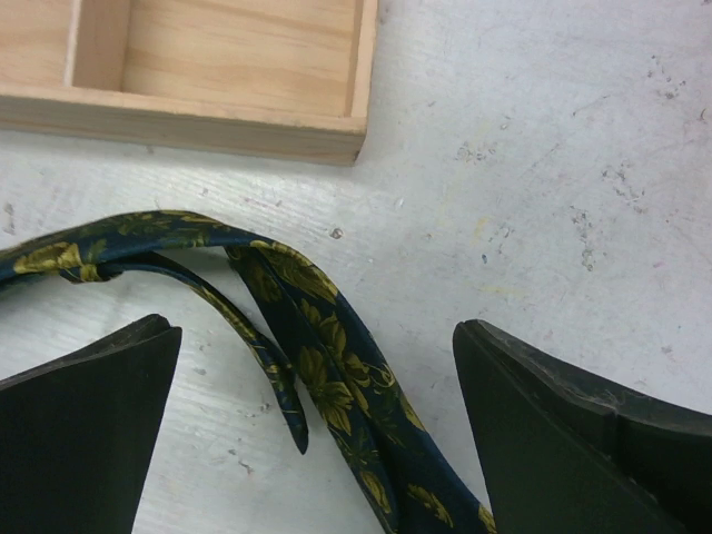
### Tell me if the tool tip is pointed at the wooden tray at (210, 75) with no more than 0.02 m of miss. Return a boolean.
False

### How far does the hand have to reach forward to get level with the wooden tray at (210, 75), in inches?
5.2 in

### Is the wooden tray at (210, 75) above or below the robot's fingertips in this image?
Above

